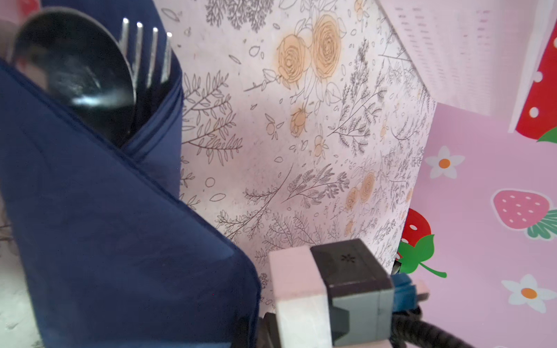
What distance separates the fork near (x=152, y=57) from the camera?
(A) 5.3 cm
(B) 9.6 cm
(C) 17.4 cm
B
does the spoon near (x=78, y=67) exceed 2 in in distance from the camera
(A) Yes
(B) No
A
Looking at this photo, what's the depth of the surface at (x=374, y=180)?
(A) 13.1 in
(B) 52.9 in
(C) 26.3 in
A
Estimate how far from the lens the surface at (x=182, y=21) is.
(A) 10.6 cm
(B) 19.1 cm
A
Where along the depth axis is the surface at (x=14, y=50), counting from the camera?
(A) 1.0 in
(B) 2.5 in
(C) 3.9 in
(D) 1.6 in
B
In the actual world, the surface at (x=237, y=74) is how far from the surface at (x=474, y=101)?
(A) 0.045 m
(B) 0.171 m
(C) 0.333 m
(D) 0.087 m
C
